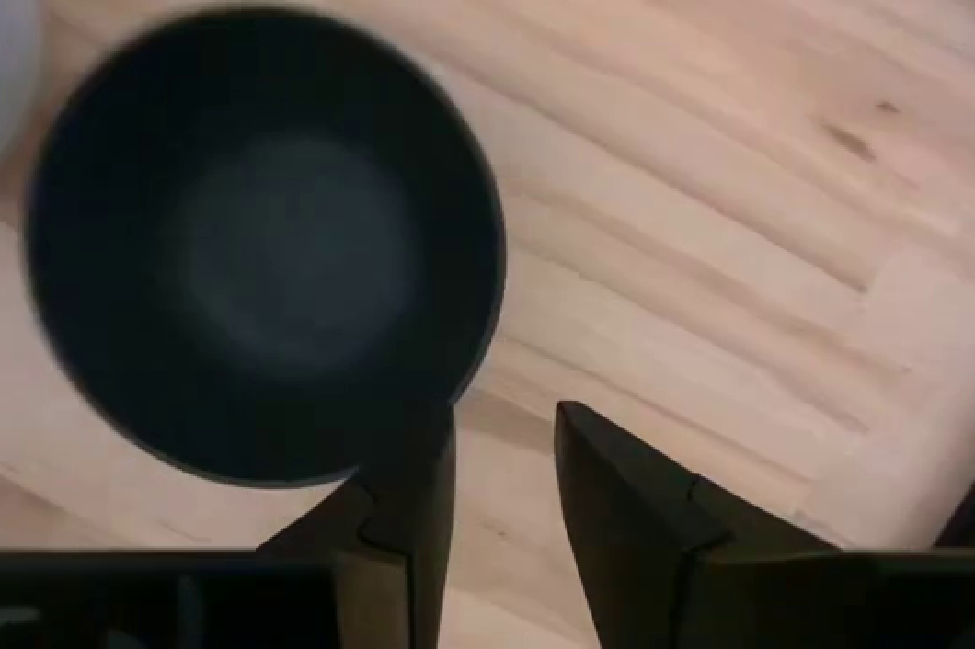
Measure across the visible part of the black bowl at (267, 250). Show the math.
Real size: about 14.7 cm
Edge pixels: (66, 367), (459, 118)
Size in pixels = sqrt((459 - 66)^2 + (367 - 118)^2) = 465 px
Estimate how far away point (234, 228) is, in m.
0.24
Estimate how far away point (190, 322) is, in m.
0.24
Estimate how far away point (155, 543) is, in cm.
27.6
